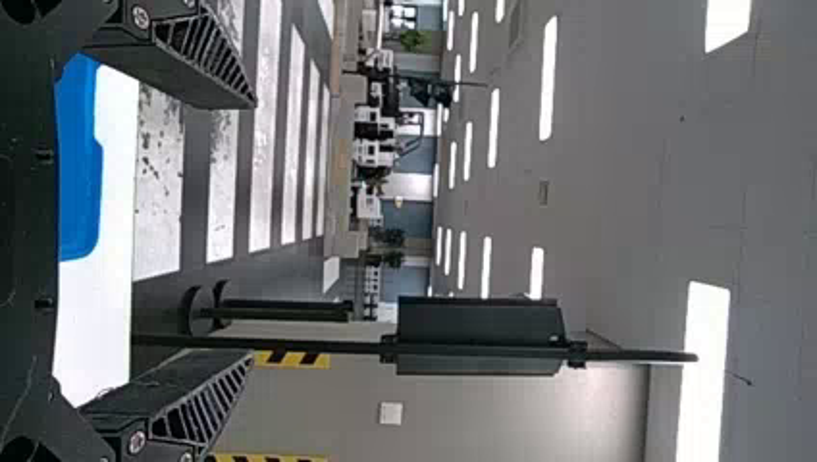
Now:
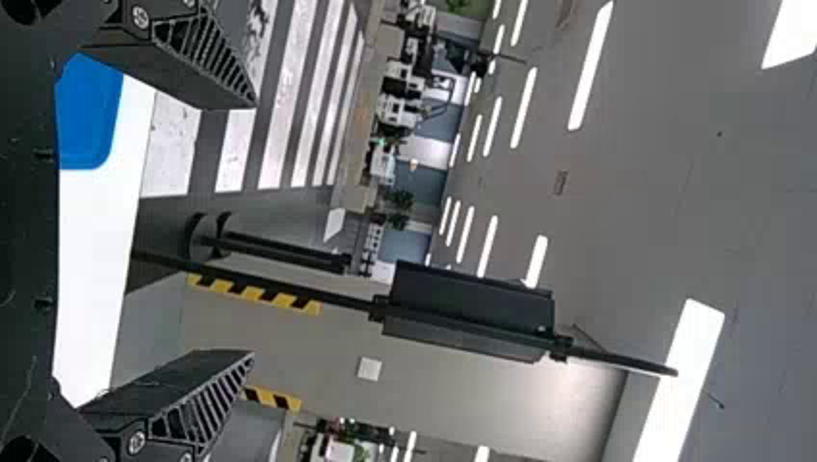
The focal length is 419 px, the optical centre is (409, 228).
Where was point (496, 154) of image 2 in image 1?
[476, 177]
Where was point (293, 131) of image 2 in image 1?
[275, 190]
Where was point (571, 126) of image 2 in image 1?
[542, 136]
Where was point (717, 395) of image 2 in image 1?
[742, 373]
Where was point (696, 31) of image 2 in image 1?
[638, 30]
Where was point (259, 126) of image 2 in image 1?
[240, 190]
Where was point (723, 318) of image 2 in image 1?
[729, 295]
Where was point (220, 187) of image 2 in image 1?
[211, 257]
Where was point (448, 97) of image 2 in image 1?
[419, 131]
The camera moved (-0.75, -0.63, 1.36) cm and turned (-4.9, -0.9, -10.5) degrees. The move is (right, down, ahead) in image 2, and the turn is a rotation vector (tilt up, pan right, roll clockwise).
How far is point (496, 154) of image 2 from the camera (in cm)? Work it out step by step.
Same point in image 1: (476, 177)
Lens distortion: small
Corrected for the turn = (476, 177) rotated by (4.9, 0.9, 10.5) degrees = (495, 154)
Shift in x = 495 - 496 = -1 px, too small to triangulate
Depth by eye ≈ 719.1 cm
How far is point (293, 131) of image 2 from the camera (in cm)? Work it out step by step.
Same point in image 1: (275, 190)
Lens distortion: small
Corrected for the turn = (275, 190) rotated by (4.9, 0.9, 10.5) degrees = (293, 130)
Shift in y = 130 - 131 = -1 px, too small to triangulate
Depth by eye ≈ 356.7 cm
